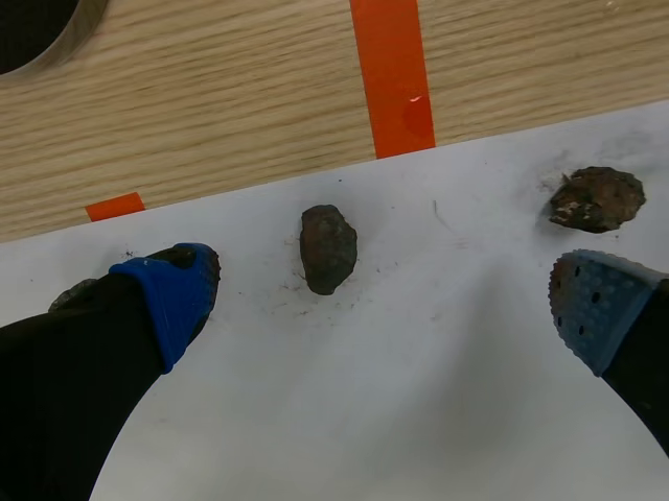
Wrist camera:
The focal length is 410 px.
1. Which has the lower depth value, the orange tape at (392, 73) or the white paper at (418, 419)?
The orange tape.
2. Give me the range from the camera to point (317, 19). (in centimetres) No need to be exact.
12 cm.
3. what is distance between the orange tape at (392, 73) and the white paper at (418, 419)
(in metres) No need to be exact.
0.14 m.
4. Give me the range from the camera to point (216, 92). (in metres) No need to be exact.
0.13 m.
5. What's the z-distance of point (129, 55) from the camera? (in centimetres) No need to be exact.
13 cm.
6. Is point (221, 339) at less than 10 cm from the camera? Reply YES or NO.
NO.
